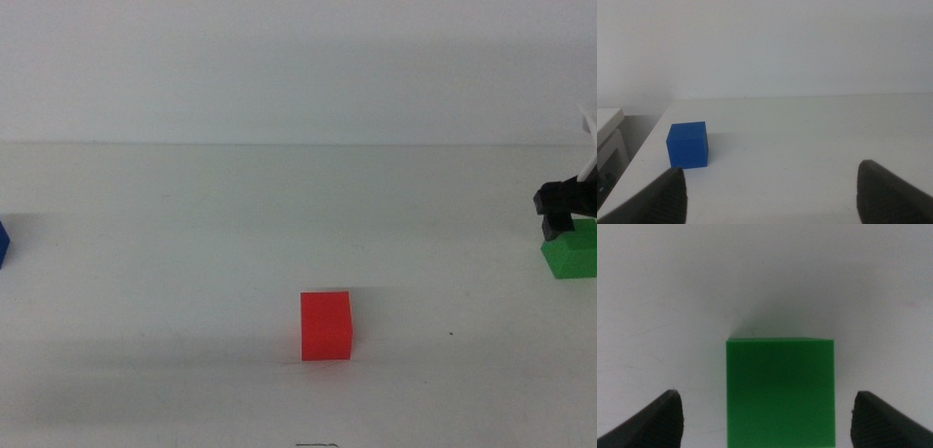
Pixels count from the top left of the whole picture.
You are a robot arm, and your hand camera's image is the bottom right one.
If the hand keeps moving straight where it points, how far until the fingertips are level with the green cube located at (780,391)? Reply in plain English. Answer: The fingertips would draw even with the green cube located at (780,391) after a forward move of 1 cm.
